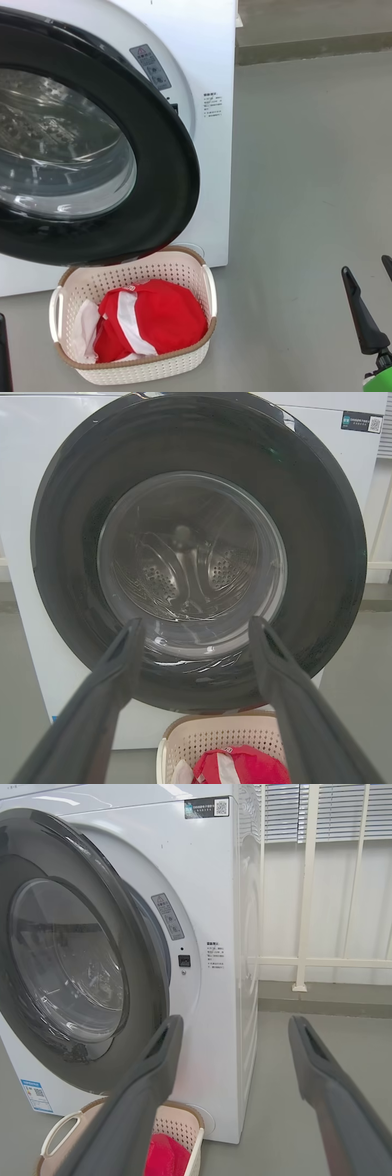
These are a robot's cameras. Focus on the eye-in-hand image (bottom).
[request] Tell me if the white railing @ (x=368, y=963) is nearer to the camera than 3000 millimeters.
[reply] yes
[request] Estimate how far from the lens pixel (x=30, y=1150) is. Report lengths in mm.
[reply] 680 millimeters
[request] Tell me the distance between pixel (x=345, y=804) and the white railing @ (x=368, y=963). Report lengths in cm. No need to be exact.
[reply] 68 centimeters
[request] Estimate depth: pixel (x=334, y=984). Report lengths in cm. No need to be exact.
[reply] 134 centimeters
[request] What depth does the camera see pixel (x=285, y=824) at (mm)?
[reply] 1085 millimeters
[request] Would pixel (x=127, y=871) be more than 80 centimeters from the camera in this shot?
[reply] no
